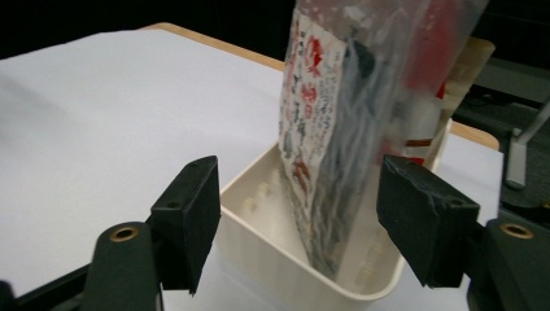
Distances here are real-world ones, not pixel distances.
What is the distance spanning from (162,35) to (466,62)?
1.985 feet

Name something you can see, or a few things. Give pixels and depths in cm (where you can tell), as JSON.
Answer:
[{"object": "bag", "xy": [344, 130], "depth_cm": 15.9}, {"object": "bin", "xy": [260, 227]}]

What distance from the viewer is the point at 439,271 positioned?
0.07 meters

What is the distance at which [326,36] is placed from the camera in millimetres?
167

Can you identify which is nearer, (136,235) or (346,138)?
(136,235)

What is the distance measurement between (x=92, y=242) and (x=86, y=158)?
0.12 metres

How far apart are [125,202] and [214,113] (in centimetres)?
18.1

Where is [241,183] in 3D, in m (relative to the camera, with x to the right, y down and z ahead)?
(-0.030, 0.026, 0.260)

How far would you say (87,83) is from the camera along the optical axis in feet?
1.50

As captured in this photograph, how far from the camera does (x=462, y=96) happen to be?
24.0cm

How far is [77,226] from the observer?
26.8 cm

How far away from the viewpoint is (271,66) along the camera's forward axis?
22.57 inches

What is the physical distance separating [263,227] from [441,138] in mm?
185

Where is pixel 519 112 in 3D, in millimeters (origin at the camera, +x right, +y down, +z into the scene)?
(1548, -276, 1771)

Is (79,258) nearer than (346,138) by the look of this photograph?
No

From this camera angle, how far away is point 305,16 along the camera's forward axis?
19.1 centimetres

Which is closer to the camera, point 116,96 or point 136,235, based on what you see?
point 136,235

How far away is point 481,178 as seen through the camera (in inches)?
13.95
